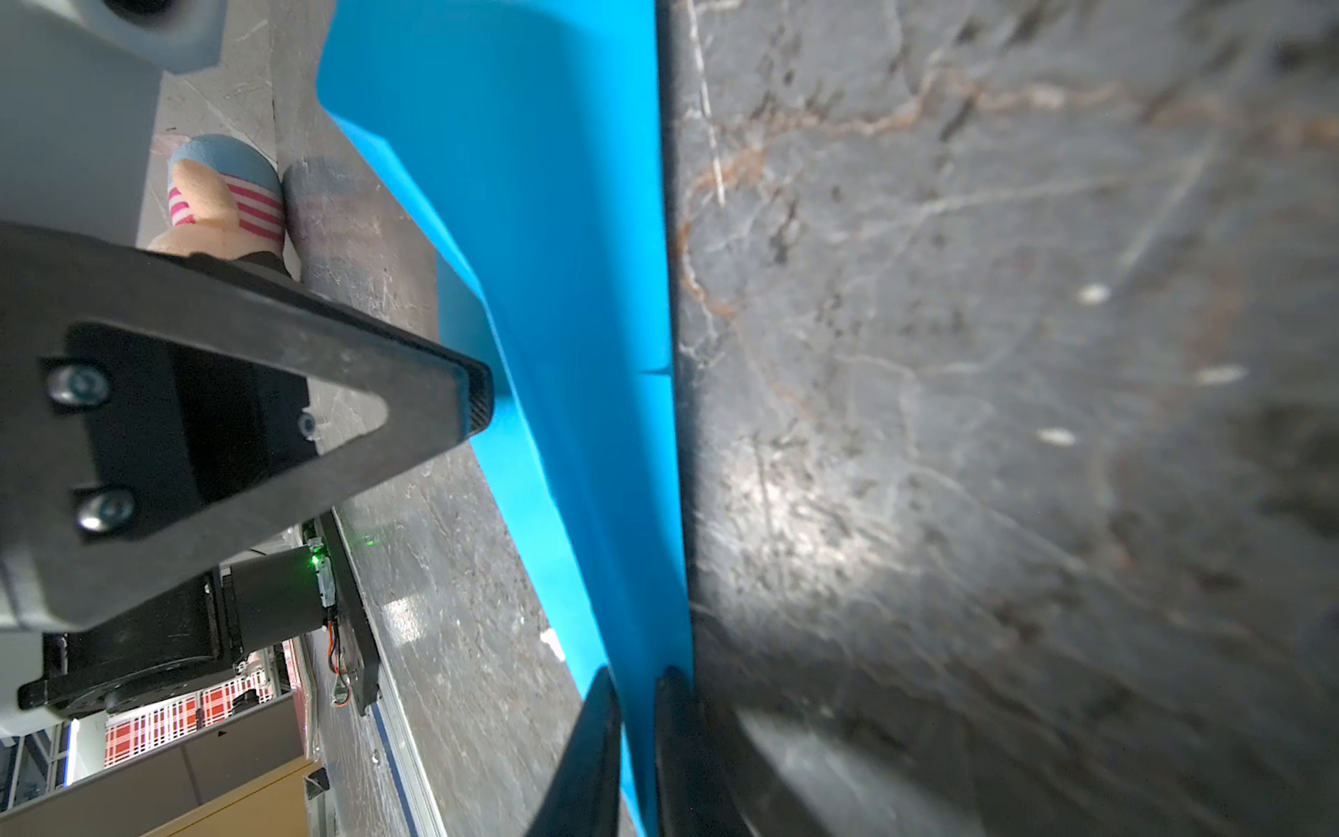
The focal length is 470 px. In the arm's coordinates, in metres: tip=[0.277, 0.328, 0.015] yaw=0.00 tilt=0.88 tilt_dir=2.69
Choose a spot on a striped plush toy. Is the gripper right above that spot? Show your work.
Striped plush toy: at (217, 203)
Going straight down, the gripper lands at: (660, 672)
Offset right in the picture ≈ -0.406 m
Offset up in the picture ≈ 0.167 m
Picture right, in the arm's axes = (cos(yaw), sin(yaw)) = (cos(0.00), sin(0.00)) = (1.000, 0.000)
Picture up, in the arm's axes = (-sin(yaw), cos(yaw)) = (0.000, 1.000)
Move = offset right * picture right + offset up * picture up = -0.406 * (1.000, 0.000) + 0.167 * (0.000, 1.000) = (-0.406, 0.167) m
Goal = tip + move = (0.277, 0.328) + (-0.406, 0.167) = (-0.129, 0.495) m
Distance to move = sqrt((-0.406)^2 + 0.167^2) = 0.439 m
Lined up (within 0.02 m)? 0.439 >= 0.02, so no
